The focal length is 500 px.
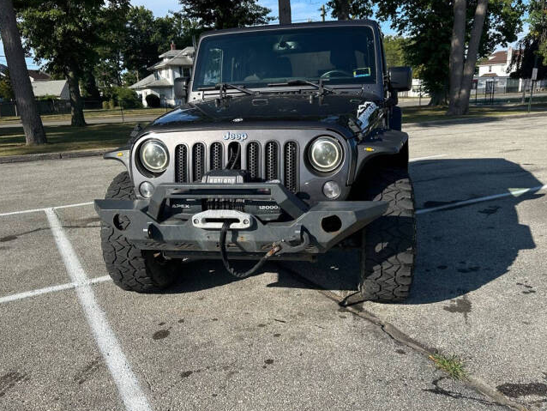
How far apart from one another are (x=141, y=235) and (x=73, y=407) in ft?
3.21

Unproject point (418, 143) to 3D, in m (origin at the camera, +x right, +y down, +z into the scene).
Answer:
(3.76, -1.59, 12.86)

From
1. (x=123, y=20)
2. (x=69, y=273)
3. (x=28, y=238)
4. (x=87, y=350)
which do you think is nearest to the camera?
(x=87, y=350)

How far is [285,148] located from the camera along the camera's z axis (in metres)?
2.96

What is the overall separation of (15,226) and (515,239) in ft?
18.0

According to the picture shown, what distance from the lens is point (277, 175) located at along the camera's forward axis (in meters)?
2.98

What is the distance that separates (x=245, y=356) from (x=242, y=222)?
0.76 metres

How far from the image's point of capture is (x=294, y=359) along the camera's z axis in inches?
108

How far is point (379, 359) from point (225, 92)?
2498 millimetres

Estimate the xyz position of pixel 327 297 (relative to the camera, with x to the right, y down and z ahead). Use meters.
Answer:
(0.39, 0.67, 3.60)

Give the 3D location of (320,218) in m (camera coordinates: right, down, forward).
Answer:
(0.25, 0.07, 2.69)

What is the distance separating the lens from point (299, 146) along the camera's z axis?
2.93 meters

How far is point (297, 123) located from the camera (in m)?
2.95

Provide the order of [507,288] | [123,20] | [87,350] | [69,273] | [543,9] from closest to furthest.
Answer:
[87,350]
[507,288]
[69,273]
[123,20]
[543,9]

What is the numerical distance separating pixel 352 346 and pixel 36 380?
68.6 inches

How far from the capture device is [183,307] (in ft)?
11.5

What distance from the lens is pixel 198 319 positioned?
10.8 feet

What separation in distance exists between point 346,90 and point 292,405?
2602 mm

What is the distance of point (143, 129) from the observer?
329cm

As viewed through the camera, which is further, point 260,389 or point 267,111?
point 267,111

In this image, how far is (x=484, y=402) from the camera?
2.30 m

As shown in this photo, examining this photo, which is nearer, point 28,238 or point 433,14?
point 28,238

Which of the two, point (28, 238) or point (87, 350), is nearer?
point (87, 350)
